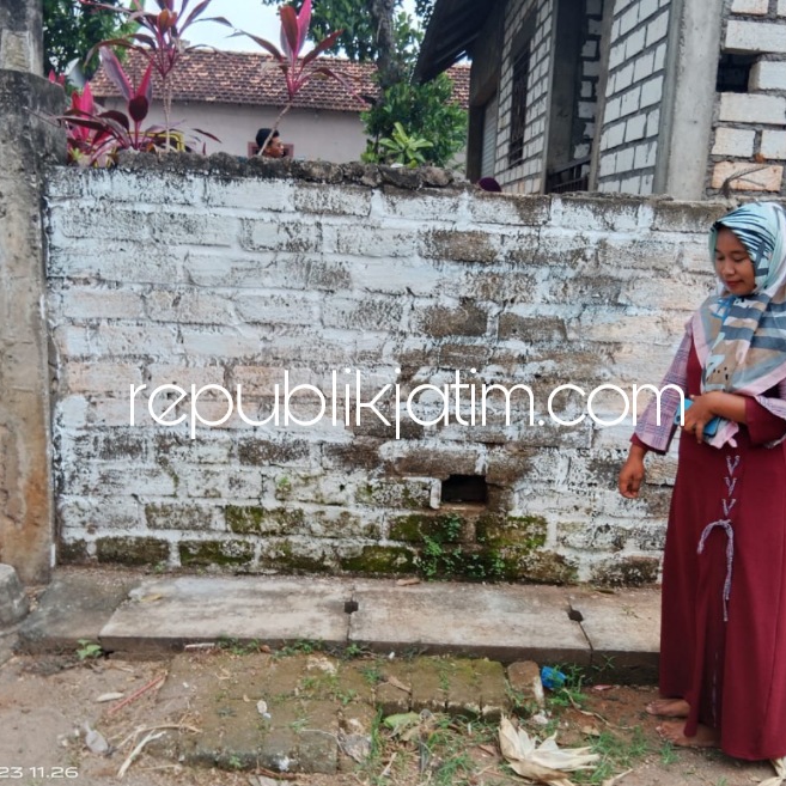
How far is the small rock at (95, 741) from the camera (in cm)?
268.9
